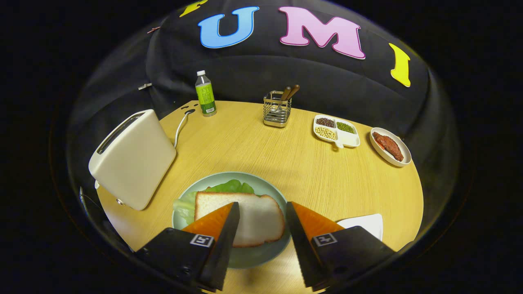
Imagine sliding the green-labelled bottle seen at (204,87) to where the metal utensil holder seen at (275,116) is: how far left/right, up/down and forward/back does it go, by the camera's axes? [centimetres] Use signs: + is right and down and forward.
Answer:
[25.2, 14.2, 1.6]
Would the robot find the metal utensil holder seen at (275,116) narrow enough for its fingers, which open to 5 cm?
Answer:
No
